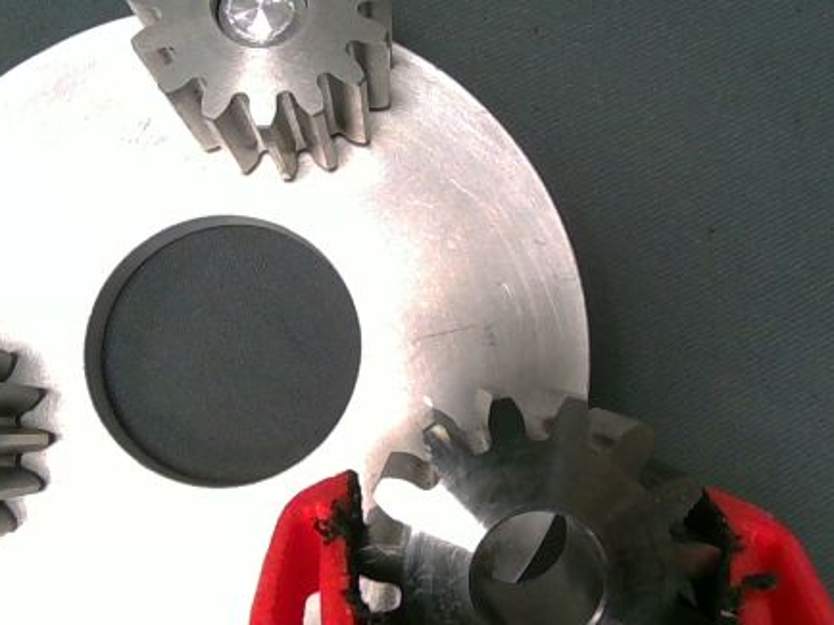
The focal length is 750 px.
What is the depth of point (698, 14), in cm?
16.1
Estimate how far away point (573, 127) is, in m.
0.15
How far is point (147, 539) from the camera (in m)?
0.13
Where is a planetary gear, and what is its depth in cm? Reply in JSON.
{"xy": [266, 14], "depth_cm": 11.8}
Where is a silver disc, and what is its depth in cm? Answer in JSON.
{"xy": [112, 606], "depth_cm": 13.0}
